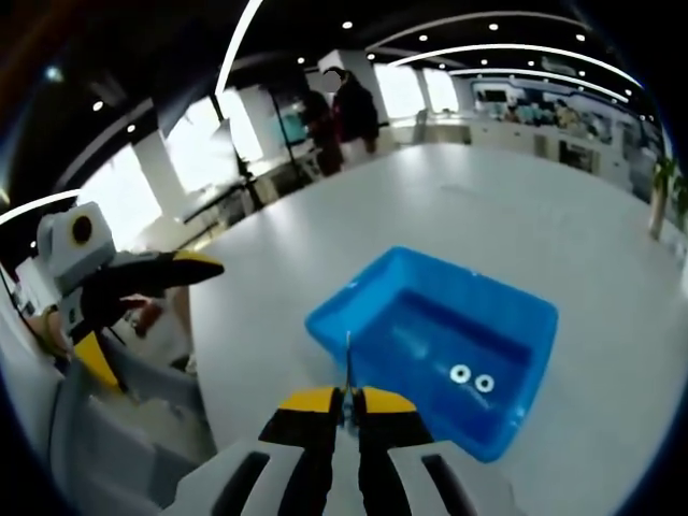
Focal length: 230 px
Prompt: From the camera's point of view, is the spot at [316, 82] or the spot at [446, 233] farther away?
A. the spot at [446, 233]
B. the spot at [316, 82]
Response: B.

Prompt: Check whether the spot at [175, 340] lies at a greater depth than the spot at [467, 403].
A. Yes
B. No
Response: A.

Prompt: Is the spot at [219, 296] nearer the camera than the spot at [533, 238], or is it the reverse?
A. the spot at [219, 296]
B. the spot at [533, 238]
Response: B.

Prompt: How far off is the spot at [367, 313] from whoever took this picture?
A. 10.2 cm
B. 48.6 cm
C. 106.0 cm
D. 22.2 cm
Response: D.

